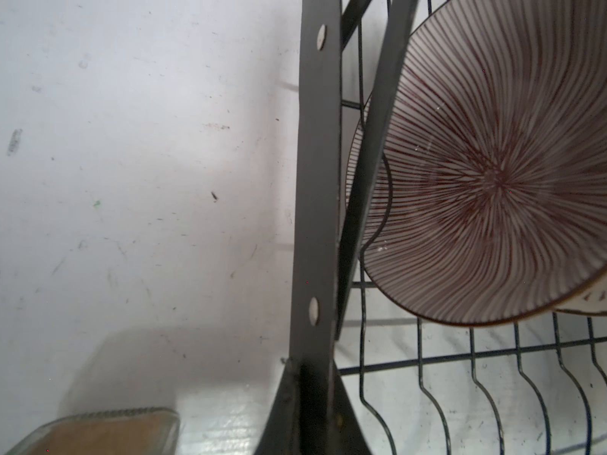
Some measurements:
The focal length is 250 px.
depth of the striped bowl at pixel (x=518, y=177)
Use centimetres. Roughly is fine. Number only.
10
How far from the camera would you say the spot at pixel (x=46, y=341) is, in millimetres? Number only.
110
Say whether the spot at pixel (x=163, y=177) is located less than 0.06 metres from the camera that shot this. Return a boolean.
False
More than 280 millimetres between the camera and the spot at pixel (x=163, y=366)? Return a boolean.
False
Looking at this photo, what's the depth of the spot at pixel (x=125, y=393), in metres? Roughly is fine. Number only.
0.12
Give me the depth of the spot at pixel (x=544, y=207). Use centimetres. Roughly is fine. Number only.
9
